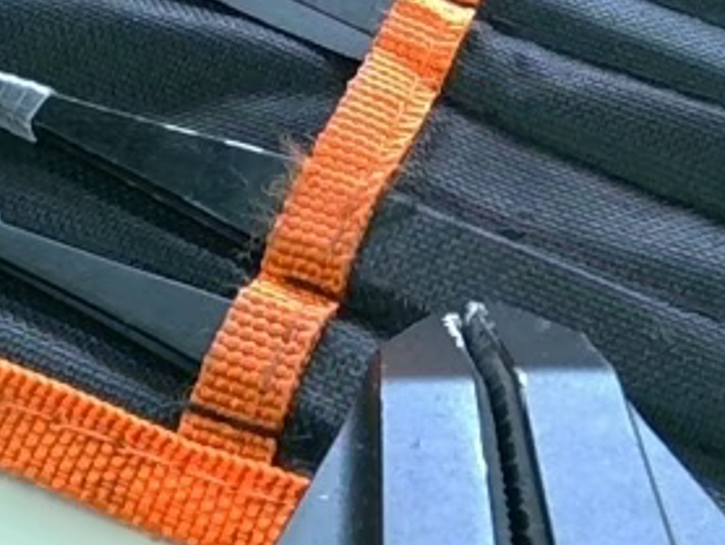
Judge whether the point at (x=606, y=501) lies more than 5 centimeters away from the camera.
Yes.
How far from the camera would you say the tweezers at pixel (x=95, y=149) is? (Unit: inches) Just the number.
4.7
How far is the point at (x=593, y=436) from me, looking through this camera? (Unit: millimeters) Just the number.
69
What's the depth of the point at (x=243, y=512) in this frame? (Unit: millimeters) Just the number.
97
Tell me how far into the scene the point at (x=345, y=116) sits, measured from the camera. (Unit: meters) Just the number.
0.110
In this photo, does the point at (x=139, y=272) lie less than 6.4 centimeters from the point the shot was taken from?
No.
